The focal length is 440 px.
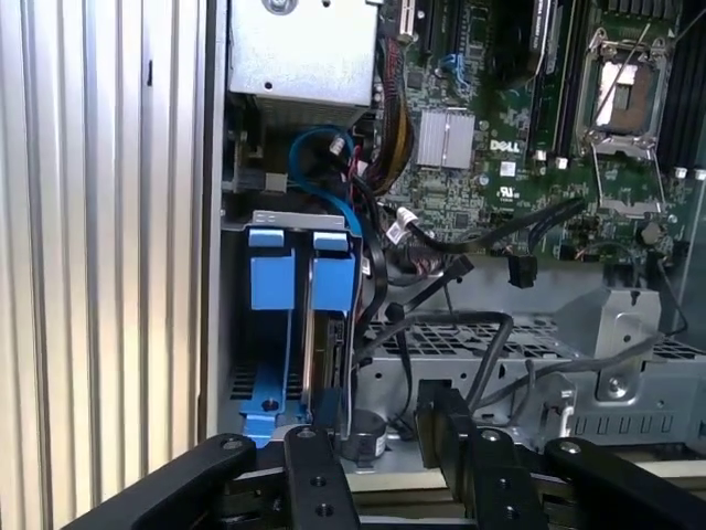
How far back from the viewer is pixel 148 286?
13.88 inches

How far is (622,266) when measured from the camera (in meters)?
0.40

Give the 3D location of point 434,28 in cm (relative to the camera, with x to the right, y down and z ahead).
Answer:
(6.1, -18.3, 32.9)

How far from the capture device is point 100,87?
1.060 feet

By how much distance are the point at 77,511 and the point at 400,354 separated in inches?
12.67

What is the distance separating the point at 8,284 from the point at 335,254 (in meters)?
0.28

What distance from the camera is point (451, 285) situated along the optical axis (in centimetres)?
38.6

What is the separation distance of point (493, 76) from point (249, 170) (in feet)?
0.74

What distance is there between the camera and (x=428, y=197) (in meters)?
0.35

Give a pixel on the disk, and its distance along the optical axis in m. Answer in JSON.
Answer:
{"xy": [329, 353], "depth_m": 0.228}

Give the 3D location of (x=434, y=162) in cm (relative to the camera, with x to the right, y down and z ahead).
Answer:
(6.4, -8.5, 34.5)

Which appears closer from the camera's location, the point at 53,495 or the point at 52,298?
the point at 52,298

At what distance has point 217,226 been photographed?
192 millimetres

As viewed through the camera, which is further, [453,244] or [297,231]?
[453,244]

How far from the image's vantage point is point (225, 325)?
0.26 m

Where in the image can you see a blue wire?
[296, 160]

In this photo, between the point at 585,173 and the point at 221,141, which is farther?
the point at 585,173

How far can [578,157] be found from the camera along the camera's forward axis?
368 millimetres

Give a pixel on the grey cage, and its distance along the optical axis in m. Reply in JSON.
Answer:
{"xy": [463, 353], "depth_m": 0.309}

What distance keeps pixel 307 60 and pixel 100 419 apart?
341 mm
